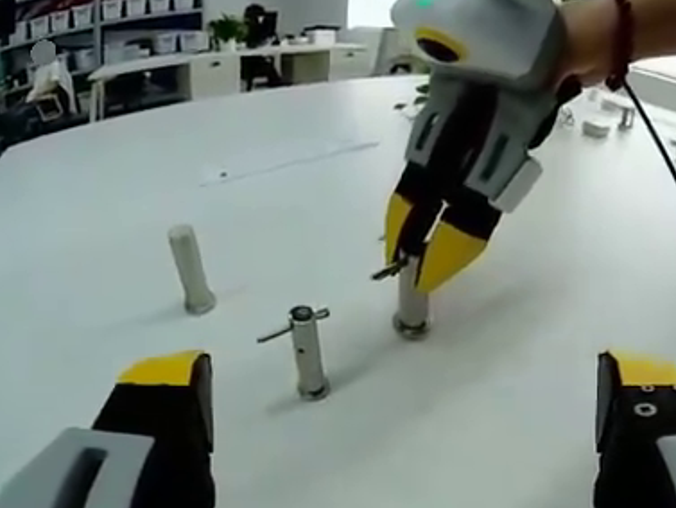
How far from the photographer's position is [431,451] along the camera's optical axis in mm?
180

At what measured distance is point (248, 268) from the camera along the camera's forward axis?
1.055ft

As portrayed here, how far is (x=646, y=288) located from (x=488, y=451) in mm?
230

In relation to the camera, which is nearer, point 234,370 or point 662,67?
point 234,370

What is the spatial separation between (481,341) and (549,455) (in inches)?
3.79

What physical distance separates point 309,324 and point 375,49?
379.8 cm

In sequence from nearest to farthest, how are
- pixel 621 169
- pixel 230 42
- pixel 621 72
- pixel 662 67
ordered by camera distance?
1. pixel 621 72
2. pixel 621 169
3. pixel 662 67
4. pixel 230 42

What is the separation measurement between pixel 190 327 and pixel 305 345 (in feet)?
0.380

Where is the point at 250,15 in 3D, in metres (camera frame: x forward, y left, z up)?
(3.189, 0.971, 2.310)

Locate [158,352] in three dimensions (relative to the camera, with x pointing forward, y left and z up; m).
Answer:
(0.239, 0.126, -0.072)

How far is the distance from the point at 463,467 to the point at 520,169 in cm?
15.8

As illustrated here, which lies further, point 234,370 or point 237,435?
point 234,370

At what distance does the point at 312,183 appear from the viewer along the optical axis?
18.34 inches

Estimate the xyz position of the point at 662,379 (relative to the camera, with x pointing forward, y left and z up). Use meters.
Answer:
(0.077, -0.091, -0.043)

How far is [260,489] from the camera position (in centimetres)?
16.5

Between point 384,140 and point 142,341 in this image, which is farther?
point 384,140

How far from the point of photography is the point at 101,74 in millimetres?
2390

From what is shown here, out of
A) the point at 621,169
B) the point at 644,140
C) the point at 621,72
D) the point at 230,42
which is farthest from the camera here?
the point at 230,42

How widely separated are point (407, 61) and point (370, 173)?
5.513ft

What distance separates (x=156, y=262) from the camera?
326 millimetres

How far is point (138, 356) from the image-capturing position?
0.771ft

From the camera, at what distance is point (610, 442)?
73mm

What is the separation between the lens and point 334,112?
30.77 inches
